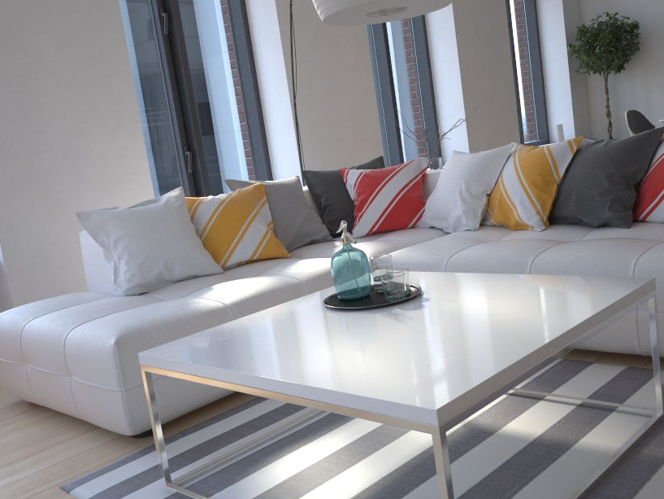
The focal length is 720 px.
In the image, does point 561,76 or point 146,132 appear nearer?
point 146,132

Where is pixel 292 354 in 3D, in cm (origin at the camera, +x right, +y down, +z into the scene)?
(-10, 27, 187)

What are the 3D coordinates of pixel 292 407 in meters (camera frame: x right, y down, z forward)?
(-0.15, 0.60, 2.73)

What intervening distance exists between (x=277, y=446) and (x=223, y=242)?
1424mm

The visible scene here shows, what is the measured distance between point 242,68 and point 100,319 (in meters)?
3.37

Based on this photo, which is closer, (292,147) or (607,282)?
(607,282)

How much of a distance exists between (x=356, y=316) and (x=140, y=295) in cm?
140

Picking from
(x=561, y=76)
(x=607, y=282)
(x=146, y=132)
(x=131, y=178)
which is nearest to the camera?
(x=607, y=282)

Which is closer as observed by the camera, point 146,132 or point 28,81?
point 28,81

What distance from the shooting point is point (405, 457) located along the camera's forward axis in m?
2.16

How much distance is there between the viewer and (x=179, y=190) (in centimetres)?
365

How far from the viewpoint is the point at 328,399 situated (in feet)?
5.15

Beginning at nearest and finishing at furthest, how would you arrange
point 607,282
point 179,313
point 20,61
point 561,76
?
point 607,282, point 179,313, point 20,61, point 561,76

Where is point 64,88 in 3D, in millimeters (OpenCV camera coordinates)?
(-1566, -943, 4262)

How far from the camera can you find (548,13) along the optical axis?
869 cm

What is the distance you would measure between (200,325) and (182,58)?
305 centimetres

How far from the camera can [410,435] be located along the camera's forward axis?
91.1 inches

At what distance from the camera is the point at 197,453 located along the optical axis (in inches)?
96.0

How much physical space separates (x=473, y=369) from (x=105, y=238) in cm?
229

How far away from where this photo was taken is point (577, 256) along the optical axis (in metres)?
2.73

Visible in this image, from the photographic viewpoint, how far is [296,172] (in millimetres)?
5614

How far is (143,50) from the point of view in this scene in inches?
203

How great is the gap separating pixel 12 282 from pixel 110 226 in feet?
3.46
